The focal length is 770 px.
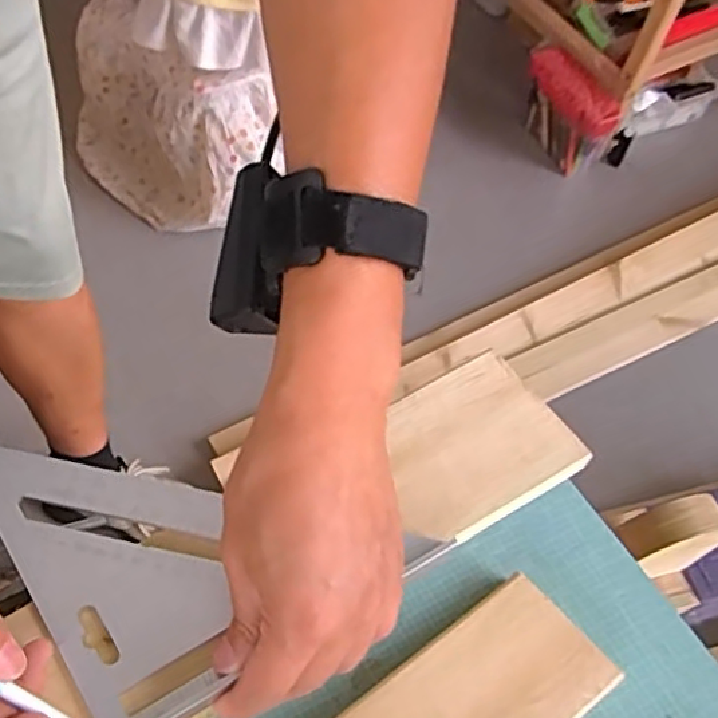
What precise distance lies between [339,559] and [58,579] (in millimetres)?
150

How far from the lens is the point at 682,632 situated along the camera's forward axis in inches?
19.47

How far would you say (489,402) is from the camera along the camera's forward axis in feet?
1.44

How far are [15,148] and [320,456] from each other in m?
0.41

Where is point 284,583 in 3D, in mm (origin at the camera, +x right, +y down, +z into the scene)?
(-28, 85, 282)

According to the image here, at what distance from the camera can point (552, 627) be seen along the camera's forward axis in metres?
0.47

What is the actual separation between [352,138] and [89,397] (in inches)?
23.62

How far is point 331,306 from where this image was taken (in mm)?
299

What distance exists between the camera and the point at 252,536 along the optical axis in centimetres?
29.4

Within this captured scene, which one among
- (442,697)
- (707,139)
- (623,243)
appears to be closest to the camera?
(442,697)

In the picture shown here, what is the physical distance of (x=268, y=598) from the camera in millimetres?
288

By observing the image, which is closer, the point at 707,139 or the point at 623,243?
the point at 623,243

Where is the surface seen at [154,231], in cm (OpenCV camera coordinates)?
(-36.2, -21.7, 136.2)

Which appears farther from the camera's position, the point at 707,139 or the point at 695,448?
the point at 707,139

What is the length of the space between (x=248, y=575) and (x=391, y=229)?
14.5 centimetres

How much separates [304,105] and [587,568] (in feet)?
1.14

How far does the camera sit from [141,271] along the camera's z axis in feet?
4.42

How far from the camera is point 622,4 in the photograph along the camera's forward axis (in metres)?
1.53

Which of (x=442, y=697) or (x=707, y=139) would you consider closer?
(x=442, y=697)

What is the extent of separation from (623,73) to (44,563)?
140.3 cm

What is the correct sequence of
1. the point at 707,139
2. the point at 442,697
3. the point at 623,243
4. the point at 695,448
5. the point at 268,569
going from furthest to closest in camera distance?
1. the point at 707,139
2. the point at 623,243
3. the point at 695,448
4. the point at 442,697
5. the point at 268,569

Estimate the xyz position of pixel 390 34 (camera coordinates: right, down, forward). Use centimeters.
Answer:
(0.8, -11.3, 30.6)

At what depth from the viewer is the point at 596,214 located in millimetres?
1548
